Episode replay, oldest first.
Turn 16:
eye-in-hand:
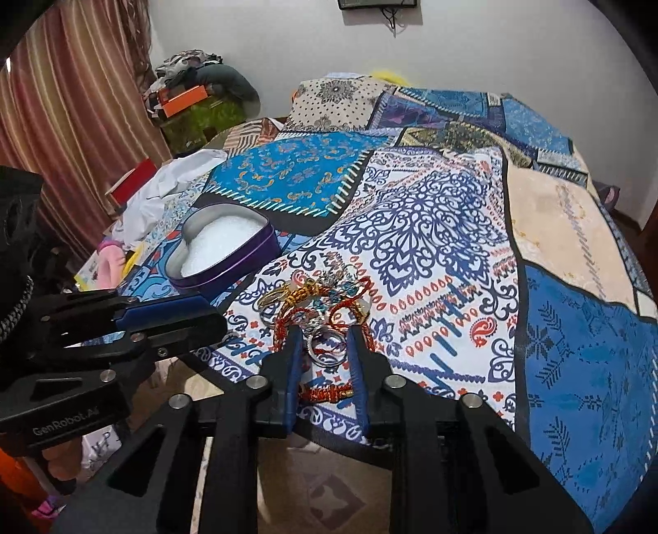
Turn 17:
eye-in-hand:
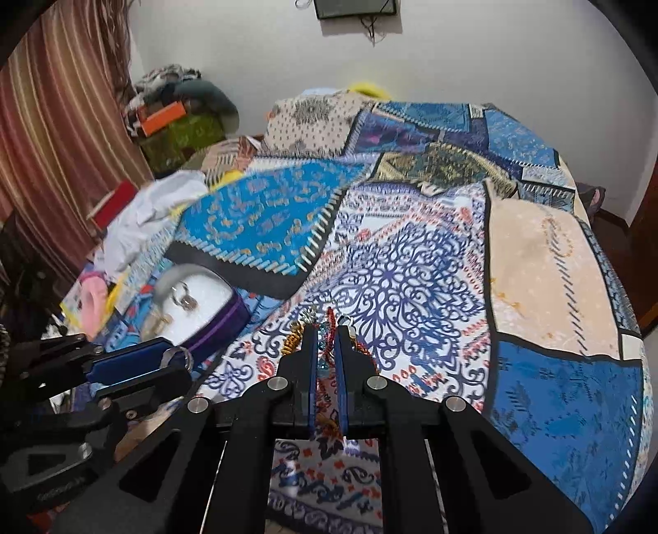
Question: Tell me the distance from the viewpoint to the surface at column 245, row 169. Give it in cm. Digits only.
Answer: 90

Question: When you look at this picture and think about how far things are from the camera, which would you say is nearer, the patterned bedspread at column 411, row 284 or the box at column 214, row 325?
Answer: patterned bedspread

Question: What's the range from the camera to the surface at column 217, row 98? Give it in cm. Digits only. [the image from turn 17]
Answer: 123

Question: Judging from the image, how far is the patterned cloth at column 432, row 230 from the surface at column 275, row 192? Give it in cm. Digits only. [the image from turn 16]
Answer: 20

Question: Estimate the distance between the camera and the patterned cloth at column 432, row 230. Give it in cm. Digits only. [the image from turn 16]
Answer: 15

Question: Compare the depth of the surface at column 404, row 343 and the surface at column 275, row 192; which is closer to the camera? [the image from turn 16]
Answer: surface at column 404, row 343

